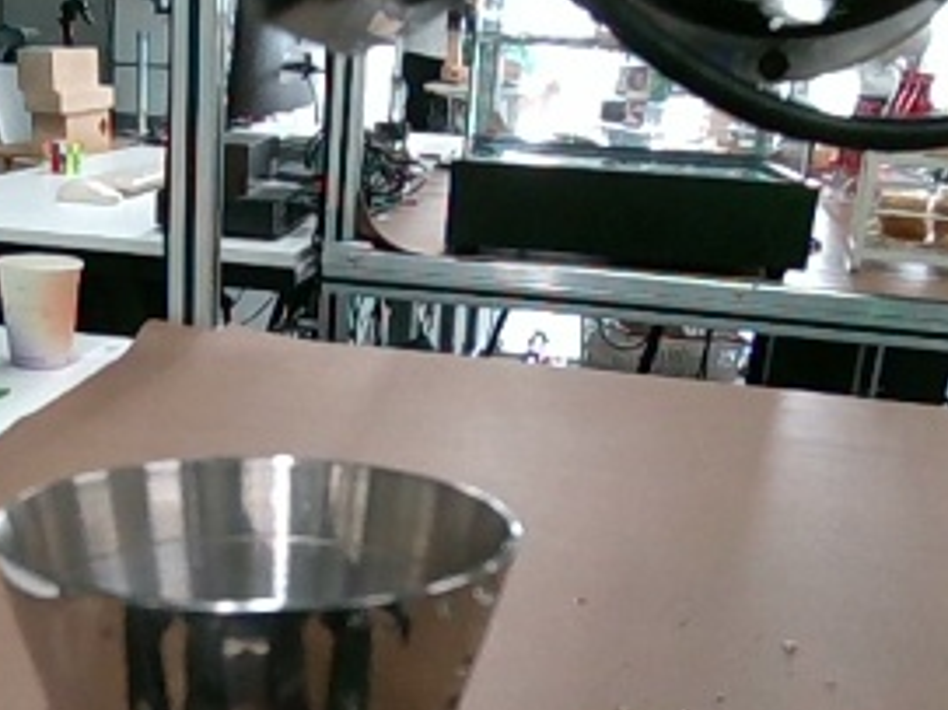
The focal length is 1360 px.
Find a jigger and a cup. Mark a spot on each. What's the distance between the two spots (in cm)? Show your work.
Jigger: at (250, 631), depth ≈ 10.6 cm
Cup: at (33, 281), depth ≈ 113.3 cm
Offset across the image ≈ 34.9 cm
Depth offset = 113.3 - 10.6 = 102.7 cm
Total distance = √(offset across the image² + depth offset²) = √(34.9² + 102.7²) = 108.5 cm
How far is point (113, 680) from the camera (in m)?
0.110
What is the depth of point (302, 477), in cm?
14.8
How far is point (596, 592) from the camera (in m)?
0.744
